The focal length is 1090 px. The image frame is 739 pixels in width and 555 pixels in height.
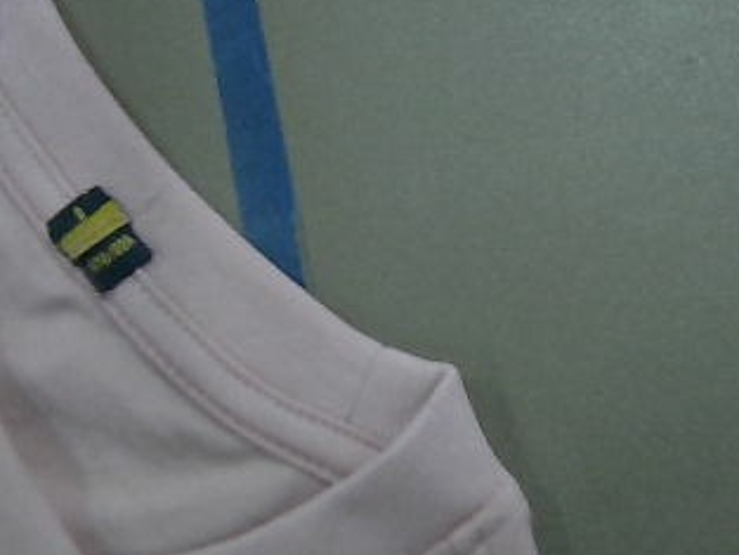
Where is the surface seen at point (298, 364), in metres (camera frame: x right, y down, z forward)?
(-0.012, 0.014, 0.182)

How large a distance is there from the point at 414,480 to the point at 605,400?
34 mm

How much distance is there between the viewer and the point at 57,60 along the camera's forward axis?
0.20 m

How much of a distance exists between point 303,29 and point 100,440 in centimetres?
8.1

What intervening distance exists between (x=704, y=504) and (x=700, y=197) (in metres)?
0.05

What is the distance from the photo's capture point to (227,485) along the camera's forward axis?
7.06 inches

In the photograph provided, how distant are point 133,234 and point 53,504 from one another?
0.05m

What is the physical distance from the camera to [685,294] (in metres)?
0.18

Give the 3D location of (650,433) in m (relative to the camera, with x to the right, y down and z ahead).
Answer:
(0.045, 0.025, 0.176)

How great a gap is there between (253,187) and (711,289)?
0.08m

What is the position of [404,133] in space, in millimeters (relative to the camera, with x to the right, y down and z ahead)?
(6, -26, 193)

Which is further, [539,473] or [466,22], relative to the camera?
[466,22]

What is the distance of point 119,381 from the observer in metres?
0.18

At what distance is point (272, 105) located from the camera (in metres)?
0.20

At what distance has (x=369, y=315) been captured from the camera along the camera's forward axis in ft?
0.61

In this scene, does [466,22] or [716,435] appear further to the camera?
[466,22]

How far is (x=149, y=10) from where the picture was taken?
0.20 m

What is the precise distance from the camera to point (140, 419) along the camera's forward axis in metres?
0.18

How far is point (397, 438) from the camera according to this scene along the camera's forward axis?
173mm

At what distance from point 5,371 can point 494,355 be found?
0.08 metres
